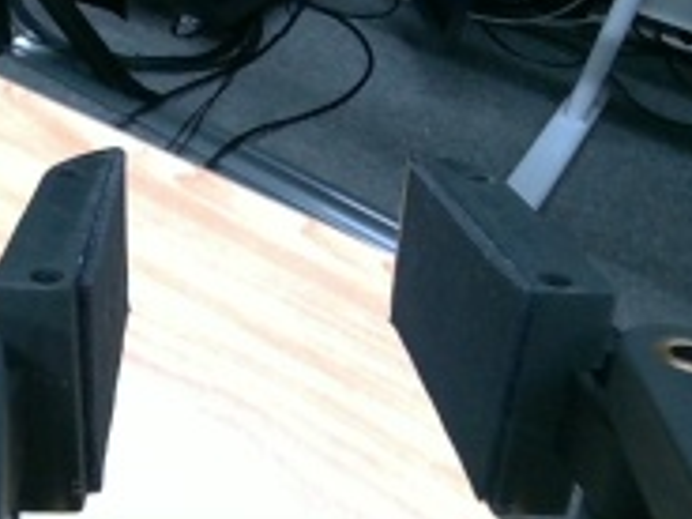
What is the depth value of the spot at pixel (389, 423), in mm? 355
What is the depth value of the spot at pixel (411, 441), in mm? 352
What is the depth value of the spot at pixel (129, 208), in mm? 414
